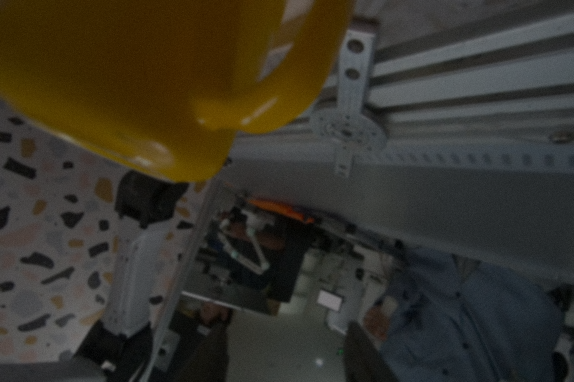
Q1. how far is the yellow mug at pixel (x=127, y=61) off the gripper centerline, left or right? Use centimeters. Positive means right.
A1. -4.0

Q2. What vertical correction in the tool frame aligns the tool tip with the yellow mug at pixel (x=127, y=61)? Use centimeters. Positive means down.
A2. -8.4

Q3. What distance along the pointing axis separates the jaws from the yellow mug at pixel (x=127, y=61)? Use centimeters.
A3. 1.4

